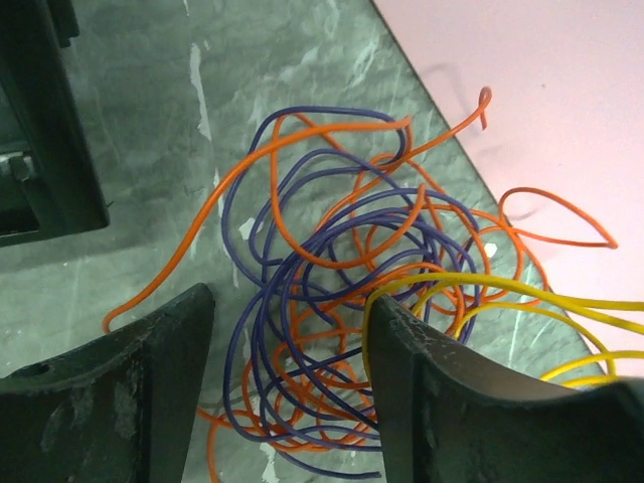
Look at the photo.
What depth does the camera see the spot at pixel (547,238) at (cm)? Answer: 21.3 centimetres
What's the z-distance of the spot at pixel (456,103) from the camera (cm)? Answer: 18.3 centimetres
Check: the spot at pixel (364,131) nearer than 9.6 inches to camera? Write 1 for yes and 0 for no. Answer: 1
